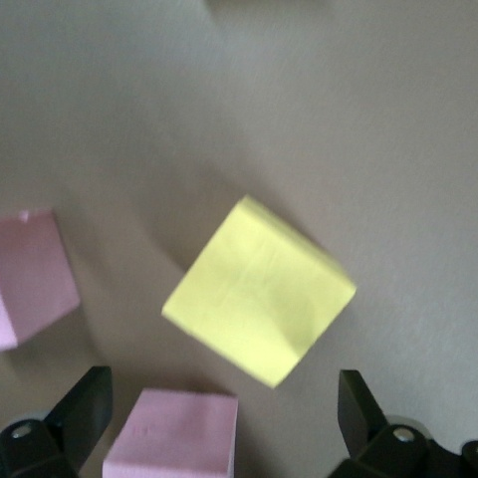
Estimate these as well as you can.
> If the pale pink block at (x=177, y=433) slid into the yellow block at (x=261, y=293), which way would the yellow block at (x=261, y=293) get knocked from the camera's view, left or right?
Right.
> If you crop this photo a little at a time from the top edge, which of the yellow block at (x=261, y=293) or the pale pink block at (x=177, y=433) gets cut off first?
The yellow block.
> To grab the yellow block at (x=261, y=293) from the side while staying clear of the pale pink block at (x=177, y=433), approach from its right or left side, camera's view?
Right.
